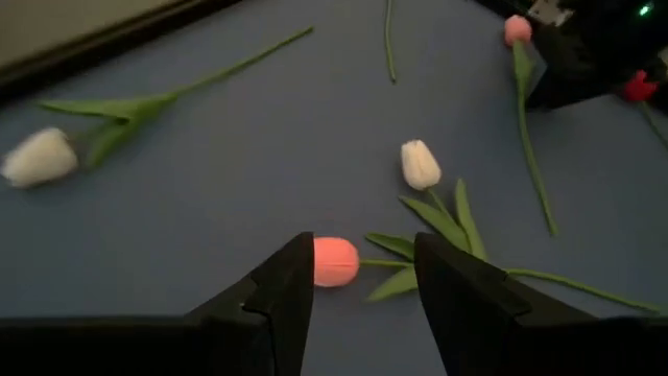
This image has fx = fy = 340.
**Question:** What's the along-axis gap between the gripper tips and the white tulip at (420,164)?
1. 197 centimeters
2. 19 centimeters
3. 91 centimeters
4. 42 centimeters
**Answer:** 2

**Question:** Left or right of the gripper: the pink tulip at (334,262)?
1. left
2. right
**Answer:** 1

**Question:** Along the gripper's pointing direction, how far is the fingertip plane from the pink tulip at (334,262)?
1. 11 centimeters
2. 5 centimeters
3. 24 centimeters
4. 2 centimeters
**Answer:** 1

**Question:** In order to align with the white tulip at (420,164), should the arm translate left or right?
1. right
2. left
**Answer:** 1

**Question:** Vertical offset of the pink tulip at (334,262) w.r.t. gripper axis, gripper frame.
1. up 7 centimeters
2. down 7 centimeters
**Answer:** 2

